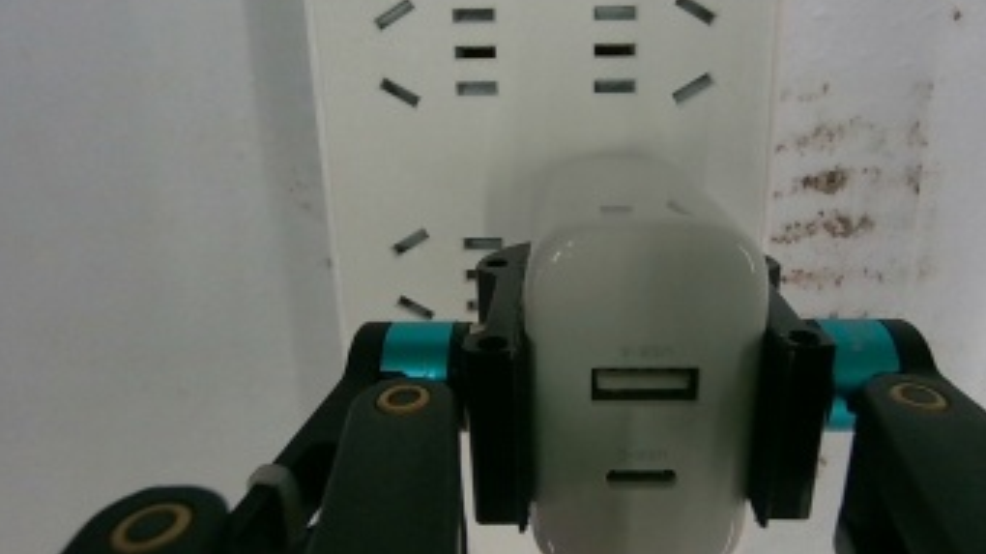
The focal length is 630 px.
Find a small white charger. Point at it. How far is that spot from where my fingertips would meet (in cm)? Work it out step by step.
Where the fingertips would meet: at (605, 294), depth ≈ 11.2 cm
Small white charger: at (645, 297), depth ≈ 7.8 cm
Ahead = object depth - fingertip depth = 7.8 - 11.2 = -3.4 cm
Right of the fingertips ≈ 0.2 cm
Down from the fingertips ≈ -0.2 cm
Straight-line distance = sqrt(ahead^2 + right^2 + down^2) = sqrt((-3.4)^2 + 0.2^2 + (-0.2)^2) = 3.4 cm
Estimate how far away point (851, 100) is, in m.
0.143
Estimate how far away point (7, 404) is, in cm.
16.8
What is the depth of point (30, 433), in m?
0.170
